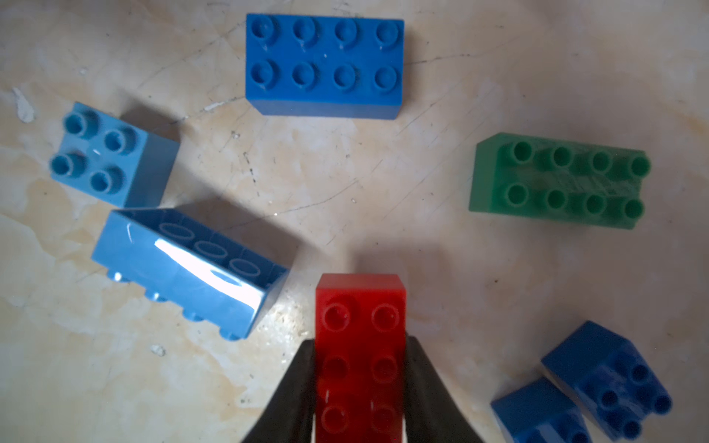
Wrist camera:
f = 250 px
To aim at the red brick seen at (360, 306), where should the TCP go, across and up or down? Measure in mm.
Answer:
Right by 1 mm, up by 25 mm
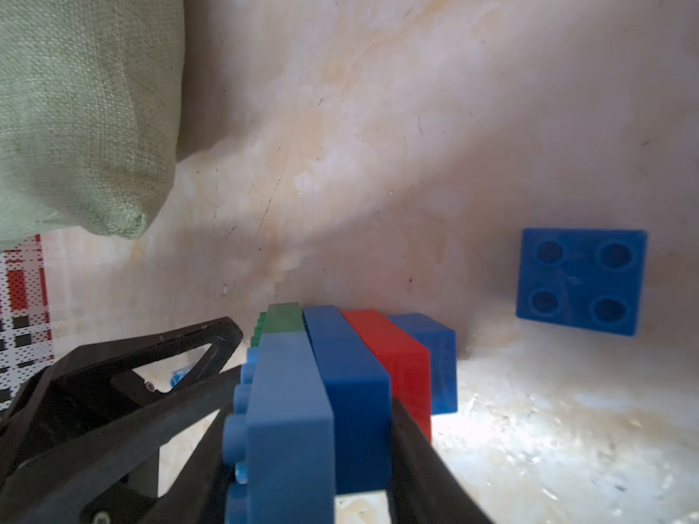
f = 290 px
To aim at the blue block seen at (351, 376), where should the TCP go, across and up or down? Measure in mm.
Answer:
Right by 11 mm, up by 23 mm
